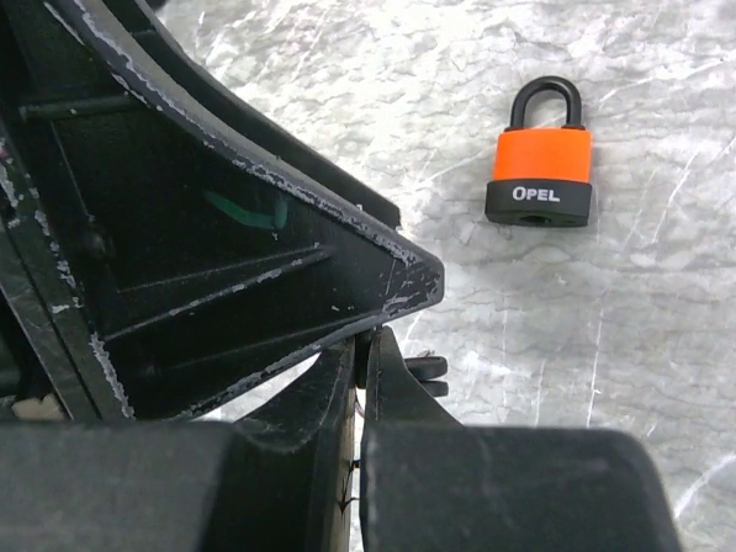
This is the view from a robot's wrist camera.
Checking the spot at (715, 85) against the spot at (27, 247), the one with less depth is the spot at (27, 247).
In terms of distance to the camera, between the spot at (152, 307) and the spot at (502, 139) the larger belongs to the spot at (502, 139).
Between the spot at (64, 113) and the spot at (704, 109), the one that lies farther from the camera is the spot at (704, 109).
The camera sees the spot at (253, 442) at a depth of 0.041 m.
